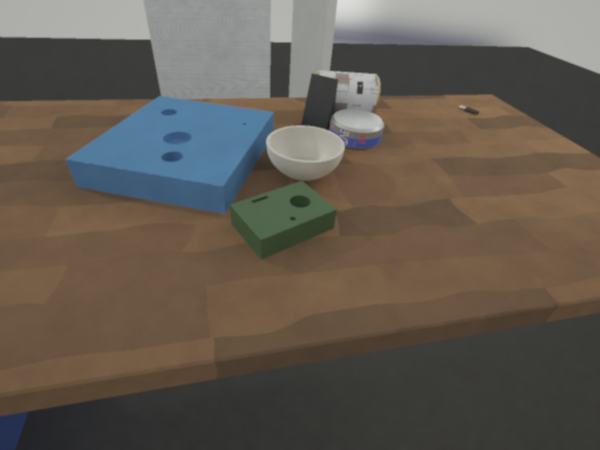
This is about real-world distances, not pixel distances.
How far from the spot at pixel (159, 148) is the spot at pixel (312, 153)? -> 20.6 cm
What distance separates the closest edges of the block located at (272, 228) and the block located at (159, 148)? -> 2.0 cm
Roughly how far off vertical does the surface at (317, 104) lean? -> 18°
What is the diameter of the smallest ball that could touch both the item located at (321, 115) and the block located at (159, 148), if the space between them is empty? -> 6.0 cm
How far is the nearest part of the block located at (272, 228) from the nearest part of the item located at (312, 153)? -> 1.7 cm
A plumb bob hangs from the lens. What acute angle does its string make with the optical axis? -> 50°
